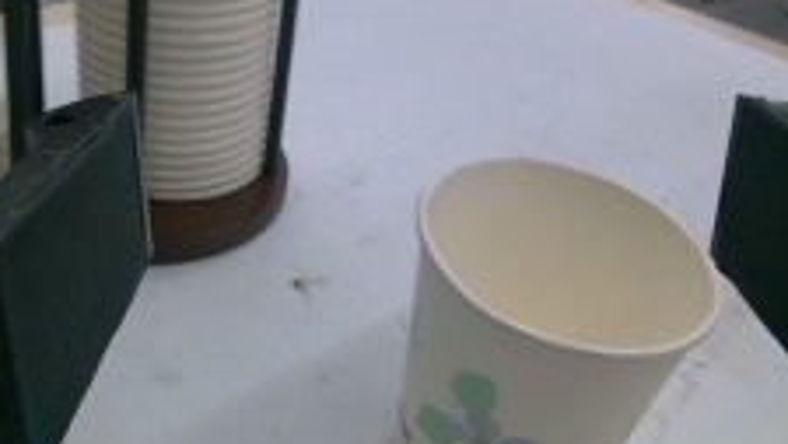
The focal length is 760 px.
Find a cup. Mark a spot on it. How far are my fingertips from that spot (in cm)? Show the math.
Where the fingertips would meet: at (429, 179), depth ~ 11.4 cm
Cup: at (569, 288), depth ~ 20.7 cm
Forward = object depth - fingertip depth = 20.7 - 11.4 = 9.3 cm
Right of the fingertips ~ 4.6 cm
Down from the fingertips ~ 3.6 cm
Straight-line distance = sqrt(forward**2 + right**2 + down**2) = sqrt(9.3**2 + 4.6**2 + 3.6**2) = 11.0 cm
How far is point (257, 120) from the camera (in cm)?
29.3
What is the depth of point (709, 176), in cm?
39.7
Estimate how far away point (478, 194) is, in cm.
19.6
